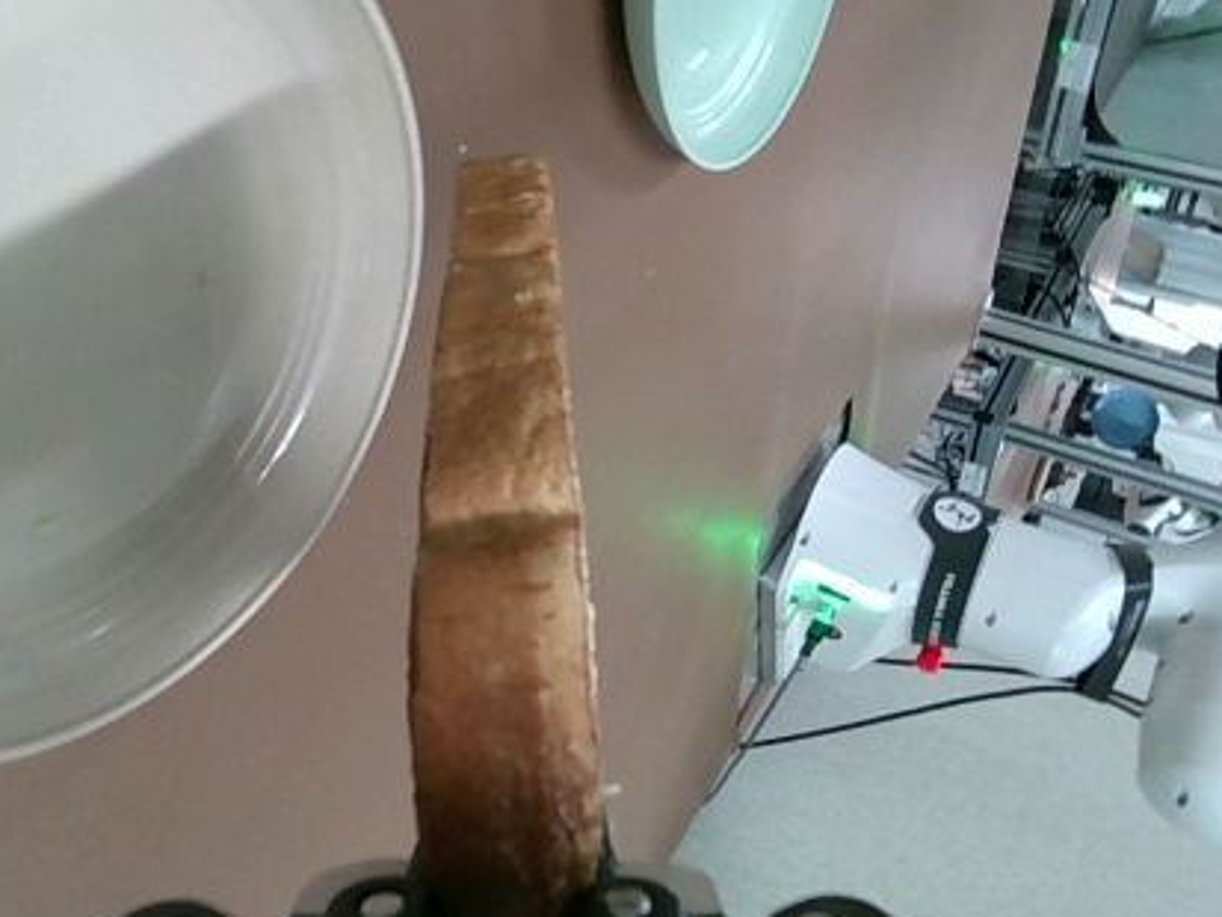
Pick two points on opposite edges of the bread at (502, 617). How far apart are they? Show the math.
True size: about 1.8 cm
Edges: (413, 621), (593, 613)
Size in pixels = sqrt((593 - 413)^2 + (621 - 613)^2) = 180 px
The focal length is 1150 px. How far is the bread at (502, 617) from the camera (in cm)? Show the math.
Depth = focal length * true size / size in pixels = 1150 * 1.8 / 180 = 11.5 cm
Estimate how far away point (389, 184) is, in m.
0.322
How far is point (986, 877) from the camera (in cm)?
100.5
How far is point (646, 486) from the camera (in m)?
0.627
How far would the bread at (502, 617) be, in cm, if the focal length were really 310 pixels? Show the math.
Depth = focal length * true size / size in pixels = 310 * 1.8 / 180 = 3.1 cm
